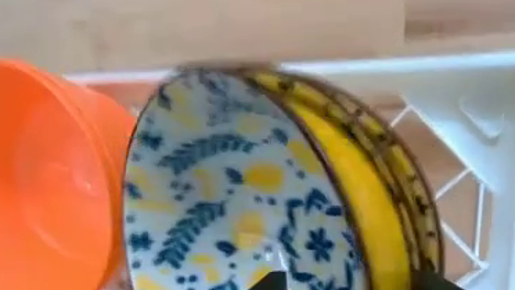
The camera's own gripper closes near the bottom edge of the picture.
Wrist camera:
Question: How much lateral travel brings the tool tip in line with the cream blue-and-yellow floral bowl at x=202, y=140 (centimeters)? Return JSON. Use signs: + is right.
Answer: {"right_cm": -4.8}

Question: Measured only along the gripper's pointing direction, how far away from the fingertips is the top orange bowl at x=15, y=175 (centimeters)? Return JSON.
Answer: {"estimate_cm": 13.3}

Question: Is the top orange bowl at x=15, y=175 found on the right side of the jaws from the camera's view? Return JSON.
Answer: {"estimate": false}

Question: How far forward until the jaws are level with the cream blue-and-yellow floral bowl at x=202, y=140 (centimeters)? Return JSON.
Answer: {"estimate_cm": 5.3}

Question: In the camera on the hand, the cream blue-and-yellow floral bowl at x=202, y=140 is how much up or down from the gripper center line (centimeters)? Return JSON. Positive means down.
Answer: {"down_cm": -2.5}

